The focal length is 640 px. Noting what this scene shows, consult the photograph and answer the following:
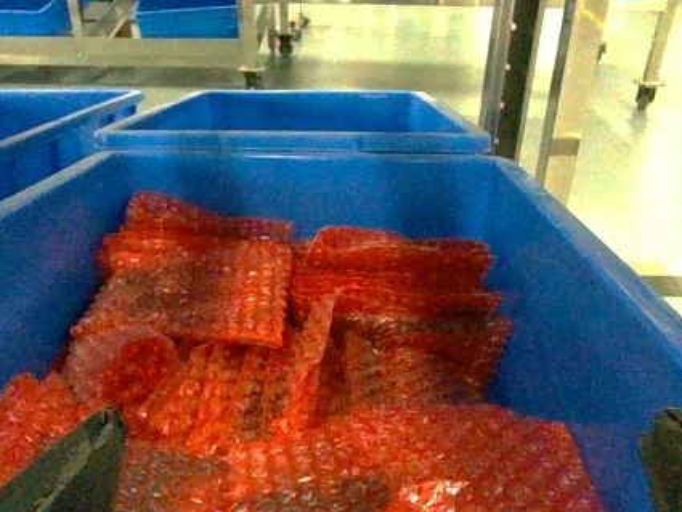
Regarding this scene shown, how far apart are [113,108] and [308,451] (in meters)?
0.703

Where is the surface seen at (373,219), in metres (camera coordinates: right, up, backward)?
(0.027, 0.031, -0.558)

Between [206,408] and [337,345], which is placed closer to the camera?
[206,408]

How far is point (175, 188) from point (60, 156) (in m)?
0.225

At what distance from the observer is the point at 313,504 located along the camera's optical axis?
0.829 feet

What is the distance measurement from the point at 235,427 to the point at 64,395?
3.37 inches

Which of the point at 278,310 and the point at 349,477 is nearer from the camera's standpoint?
the point at 349,477

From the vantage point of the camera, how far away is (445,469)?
256mm

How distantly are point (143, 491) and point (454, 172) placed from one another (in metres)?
0.378

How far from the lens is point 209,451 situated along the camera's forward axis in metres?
0.298

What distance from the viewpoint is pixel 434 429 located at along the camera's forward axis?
283 millimetres

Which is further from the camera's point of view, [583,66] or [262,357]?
[583,66]

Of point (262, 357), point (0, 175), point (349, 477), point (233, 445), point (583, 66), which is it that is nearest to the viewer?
point (349, 477)

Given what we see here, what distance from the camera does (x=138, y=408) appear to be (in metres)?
0.318

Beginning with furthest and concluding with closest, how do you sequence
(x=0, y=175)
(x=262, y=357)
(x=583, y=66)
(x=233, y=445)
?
1. (x=583, y=66)
2. (x=0, y=175)
3. (x=262, y=357)
4. (x=233, y=445)

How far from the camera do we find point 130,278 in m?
0.458

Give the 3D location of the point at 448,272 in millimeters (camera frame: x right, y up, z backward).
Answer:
(77, -12, -468)

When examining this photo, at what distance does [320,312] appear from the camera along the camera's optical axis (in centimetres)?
41.1

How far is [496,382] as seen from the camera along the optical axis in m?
0.467

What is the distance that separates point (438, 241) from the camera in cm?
48.0

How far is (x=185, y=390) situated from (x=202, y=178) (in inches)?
9.94

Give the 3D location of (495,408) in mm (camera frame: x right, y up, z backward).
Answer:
(74, -74, -311)

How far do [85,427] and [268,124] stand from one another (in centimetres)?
92.0
